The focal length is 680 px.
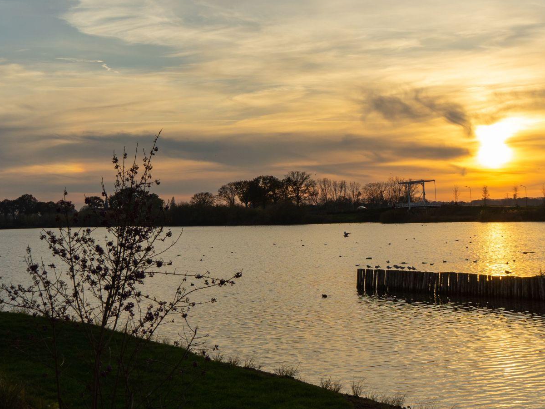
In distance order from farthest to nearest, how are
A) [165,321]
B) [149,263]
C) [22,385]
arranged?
[165,321], [22,385], [149,263]

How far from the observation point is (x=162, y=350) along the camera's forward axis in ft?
53.8

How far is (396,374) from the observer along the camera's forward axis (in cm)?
1844

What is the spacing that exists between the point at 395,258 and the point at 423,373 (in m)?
45.4

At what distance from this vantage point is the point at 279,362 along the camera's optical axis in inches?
777

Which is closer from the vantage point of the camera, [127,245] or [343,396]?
[127,245]

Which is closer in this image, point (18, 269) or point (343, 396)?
point (343, 396)

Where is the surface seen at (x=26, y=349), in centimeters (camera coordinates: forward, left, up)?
(1540, 551, -324)

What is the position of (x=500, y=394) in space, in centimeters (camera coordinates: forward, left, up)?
(1657, -547, -455)

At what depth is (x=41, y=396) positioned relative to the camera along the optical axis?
11.2m

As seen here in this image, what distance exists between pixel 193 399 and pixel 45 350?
529cm

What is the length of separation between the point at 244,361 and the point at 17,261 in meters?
52.3

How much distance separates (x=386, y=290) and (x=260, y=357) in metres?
20.9

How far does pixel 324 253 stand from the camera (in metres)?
70.7

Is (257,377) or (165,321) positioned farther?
(165,321)

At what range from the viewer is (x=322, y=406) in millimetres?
12062

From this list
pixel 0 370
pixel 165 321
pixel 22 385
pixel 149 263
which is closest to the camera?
pixel 149 263

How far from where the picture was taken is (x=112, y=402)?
730 centimetres

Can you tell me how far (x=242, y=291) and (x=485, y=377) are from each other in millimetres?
22520

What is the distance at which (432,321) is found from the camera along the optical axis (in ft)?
95.0

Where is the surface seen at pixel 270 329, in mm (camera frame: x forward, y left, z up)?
(26137, 96, -4739)

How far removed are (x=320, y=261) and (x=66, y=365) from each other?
47788mm

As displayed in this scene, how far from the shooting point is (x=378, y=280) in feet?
136
